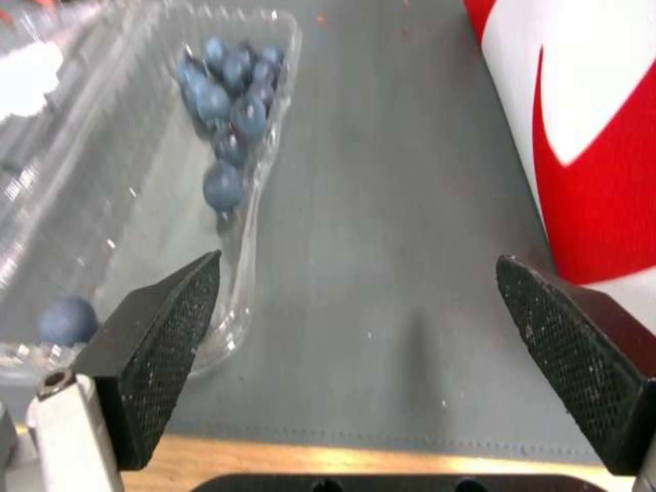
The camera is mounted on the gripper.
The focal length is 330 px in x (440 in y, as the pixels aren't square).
Operator: Please compare the surface at (625, 289) and the surface at (74, 119) and say which is nearer to the camera. Answer in a sentence.
Robot: From the camera's viewpoint, the closer of the surface at (625, 289) and the surface at (74, 119) is the surface at (625, 289).
Operator: what is distance of the surface at (240, 92) to the camera
Give it in m. Answer in a sentence.
Robot: The distance between the lens and the surface at (240, 92) is 0.23 metres.
Operator: What's the camera depth reading for the surface at (42, 293) (m)? Answer in a sentence.
Robot: Measured from the camera, the surface at (42, 293) is 0.16 metres away.
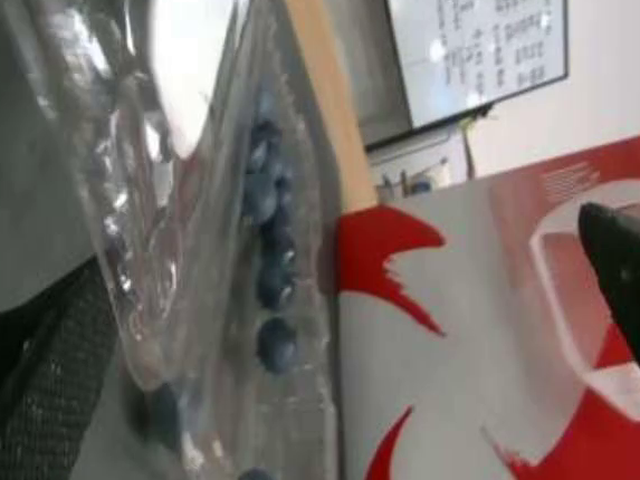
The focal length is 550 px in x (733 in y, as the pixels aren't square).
Operator: Please compare the surface at (324, 88) and the surface at (469, 20) and say which is nearer to the camera. Answer in a sentence.
Robot: From the camera's viewpoint, the closer of the surface at (324, 88) and the surface at (469, 20) is the surface at (324, 88).
Operator: what is distance of the surface at (441, 90) to the camera
Give it in m. Answer in a sentence.
Robot: The distance between the lens and the surface at (441, 90) is 3.02 metres.
Operator: What's the camera depth reading for the surface at (626, 169) (m)? Answer in a sentence.
Robot: Measured from the camera, the surface at (626, 169) is 0.42 metres away.
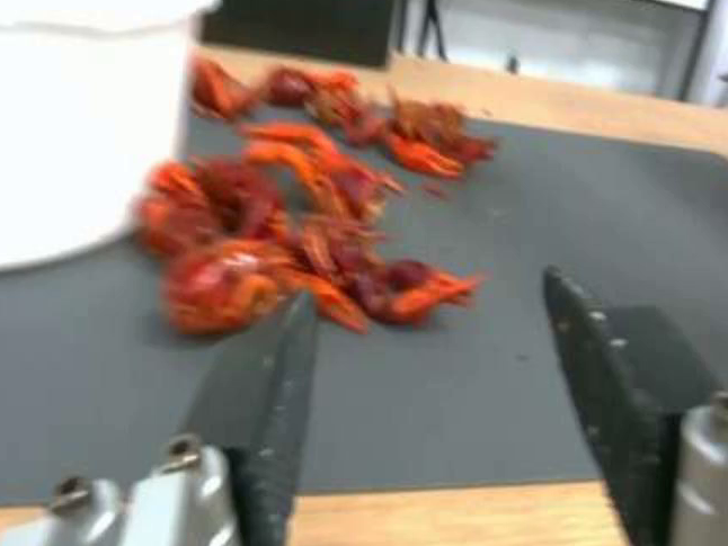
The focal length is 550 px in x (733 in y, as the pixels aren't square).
Operator: Please compare the surface at (564, 33) and the surface at (491, 312) and say which is nearer to the camera. Answer in a sentence.
Robot: From the camera's viewpoint, the closer of the surface at (564, 33) and the surface at (491, 312) is the surface at (491, 312).
Operator: what is distance of the surface at (91, 374) to the camera
Give it in m. Answer in a sentence.
Robot: The distance between the lens and the surface at (91, 374) is 0.22 metres.
Operator: What's the camera depth reading for the surface at (74, 43) (m)? Answer in a sentence.
Robot: Measured from the camera, the surface at (74, 43) is 0.25 metres away.
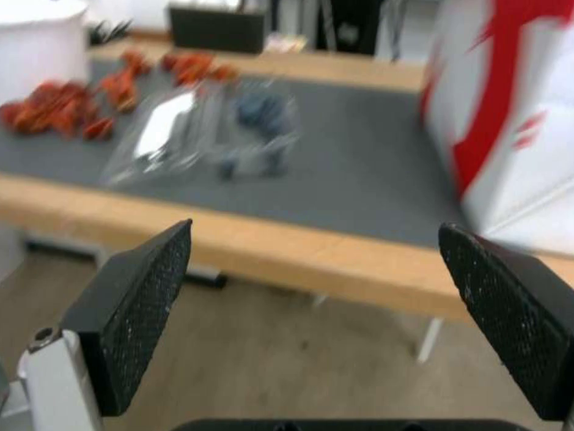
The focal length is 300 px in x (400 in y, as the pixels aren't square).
Operator: Please compare the surface at (104, 131) and the surface at (152, 71) and say which is nearer to the camera. Answer in a sentence.
Robot: From the camera's viewpoint, the closer of the surface at (104, 131) and the surface at (152, 71) is the surface at (104, 131).
Operator: what is distance of the surface at (16, 238) to the camera
Give it in m. Answer in a sentence.
Robot: The distance between the lens and the surface at (16, 238) is 1.35 metres.
Operator: What's the camera depth reading for the surface at (324, 237) (m)? Answer in a sentence.
Robot: Measured from the camera, the surface at (324, 237) is 0.26 metres away.
